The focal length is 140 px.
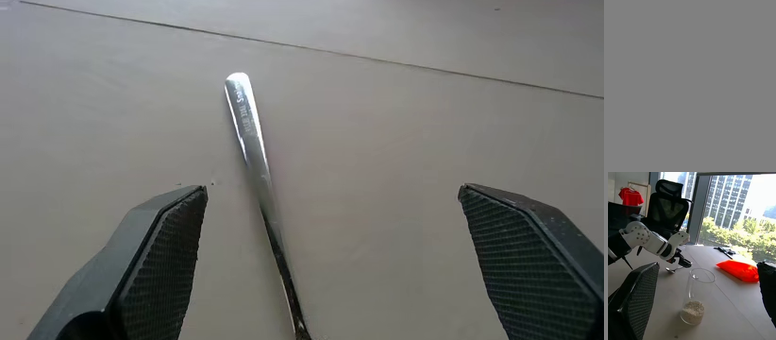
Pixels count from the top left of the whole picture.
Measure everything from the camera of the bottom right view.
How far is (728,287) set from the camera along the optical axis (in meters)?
0.54

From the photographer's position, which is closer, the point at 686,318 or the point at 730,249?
the point at 686,318

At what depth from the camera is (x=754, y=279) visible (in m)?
0.61

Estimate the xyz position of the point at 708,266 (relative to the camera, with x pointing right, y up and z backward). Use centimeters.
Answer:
(8.5, -5.2, -68.6)

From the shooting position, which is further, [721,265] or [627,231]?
[721,265]

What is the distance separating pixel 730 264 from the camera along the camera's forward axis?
2.131ft

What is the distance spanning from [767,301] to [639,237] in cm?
33.6

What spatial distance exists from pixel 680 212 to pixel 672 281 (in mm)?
962

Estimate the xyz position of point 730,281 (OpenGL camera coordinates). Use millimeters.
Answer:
(163, -110, -583)

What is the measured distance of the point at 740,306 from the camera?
44.0 centimetres

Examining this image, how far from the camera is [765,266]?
3.40 inches

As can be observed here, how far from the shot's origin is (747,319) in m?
0.39

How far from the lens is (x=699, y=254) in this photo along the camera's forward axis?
0.81 metres

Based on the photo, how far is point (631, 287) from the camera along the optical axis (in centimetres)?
6.7

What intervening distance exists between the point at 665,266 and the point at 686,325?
0.974 ft

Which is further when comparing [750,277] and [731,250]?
[731,250]

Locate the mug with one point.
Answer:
(696,296)
